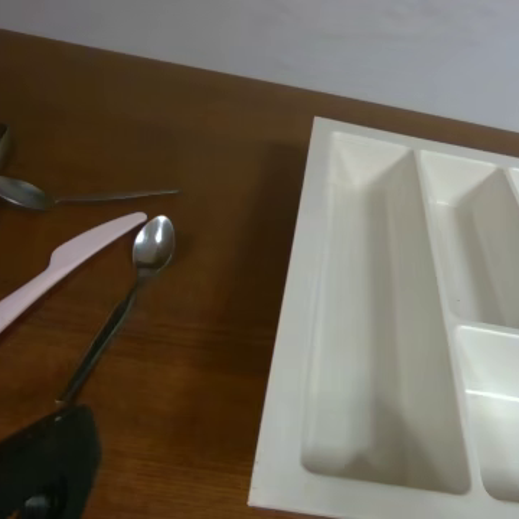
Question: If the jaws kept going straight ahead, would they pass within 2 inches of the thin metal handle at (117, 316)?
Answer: no

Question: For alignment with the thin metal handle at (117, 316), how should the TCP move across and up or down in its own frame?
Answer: left: 4.8 inches, down: 3.2 inches

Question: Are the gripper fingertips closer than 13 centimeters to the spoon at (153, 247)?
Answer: no

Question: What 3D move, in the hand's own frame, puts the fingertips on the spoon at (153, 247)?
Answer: left: 4.4 inches, down: 2.2 inches, forward: 8.2 inches

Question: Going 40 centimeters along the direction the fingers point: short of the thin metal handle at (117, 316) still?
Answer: no

